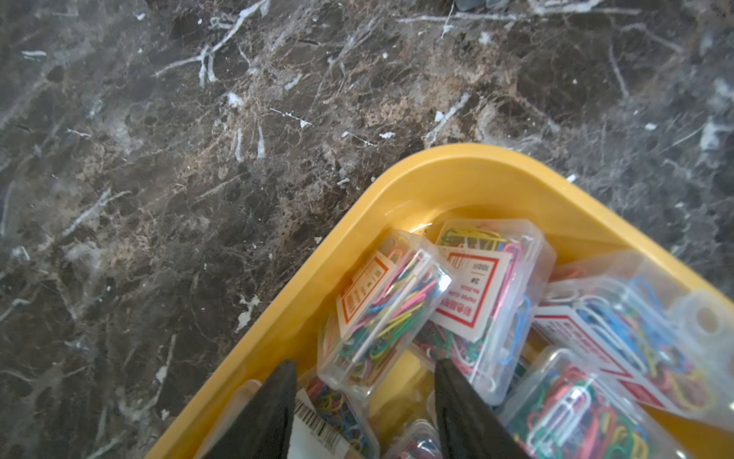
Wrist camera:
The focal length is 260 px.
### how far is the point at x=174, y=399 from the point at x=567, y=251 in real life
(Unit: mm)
235 mm.

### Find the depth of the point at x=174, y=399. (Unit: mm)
163 mm.

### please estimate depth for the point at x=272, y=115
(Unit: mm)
187 mm.

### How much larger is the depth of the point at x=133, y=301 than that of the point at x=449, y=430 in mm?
94 mm.

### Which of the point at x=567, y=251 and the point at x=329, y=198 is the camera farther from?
The point at x=329, y=198.

